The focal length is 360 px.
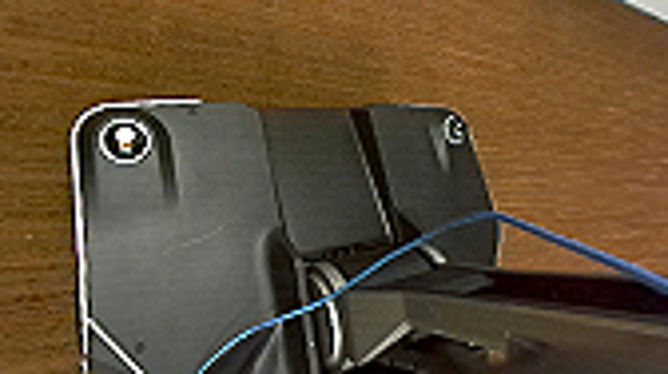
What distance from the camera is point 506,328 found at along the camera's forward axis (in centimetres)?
23.0

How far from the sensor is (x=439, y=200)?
62.0cm

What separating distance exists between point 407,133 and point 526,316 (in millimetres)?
444

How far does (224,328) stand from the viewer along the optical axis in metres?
0.418

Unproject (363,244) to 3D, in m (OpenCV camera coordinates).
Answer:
(0.047, 0.089, 0.562)

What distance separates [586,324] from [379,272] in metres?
0.246

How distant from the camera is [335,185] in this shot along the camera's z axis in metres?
0.578

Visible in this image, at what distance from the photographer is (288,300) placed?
443 mm

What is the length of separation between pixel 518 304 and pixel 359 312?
17.0 centimetres

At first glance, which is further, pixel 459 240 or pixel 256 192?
pixel 459 240

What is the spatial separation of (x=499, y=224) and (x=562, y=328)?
50.4cm

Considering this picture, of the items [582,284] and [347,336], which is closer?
[582,284]

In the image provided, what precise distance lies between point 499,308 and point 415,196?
36.2cm

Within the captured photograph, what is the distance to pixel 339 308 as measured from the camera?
38.3 centimetres

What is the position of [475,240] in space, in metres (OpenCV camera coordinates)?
(0.246, 0.093, 0.631)

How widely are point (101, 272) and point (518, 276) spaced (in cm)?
41.6

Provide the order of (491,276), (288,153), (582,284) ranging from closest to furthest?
1. (582,284)
2. (491,276)
3. (288,153)

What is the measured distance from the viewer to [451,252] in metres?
0.595

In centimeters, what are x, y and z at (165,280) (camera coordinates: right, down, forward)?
(-19.1, 10.5, 40.9)

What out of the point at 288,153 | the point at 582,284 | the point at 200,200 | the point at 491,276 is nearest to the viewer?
the point at 582,284

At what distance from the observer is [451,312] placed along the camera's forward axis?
0.924 feet

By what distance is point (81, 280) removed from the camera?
37.4 cm

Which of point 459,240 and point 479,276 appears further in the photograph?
point 459,240
